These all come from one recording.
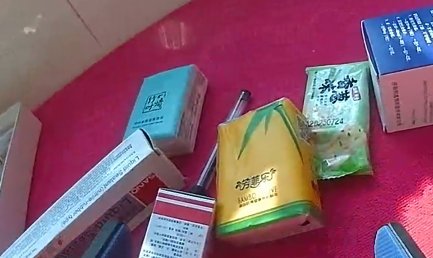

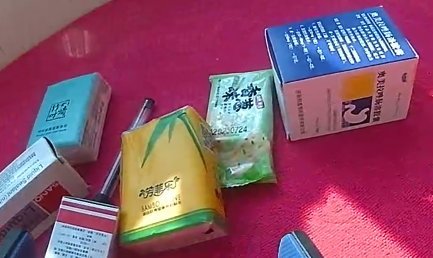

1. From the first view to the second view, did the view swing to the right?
yes
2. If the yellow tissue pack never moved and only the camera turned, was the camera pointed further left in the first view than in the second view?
yes
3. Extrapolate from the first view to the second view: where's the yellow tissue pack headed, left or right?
left
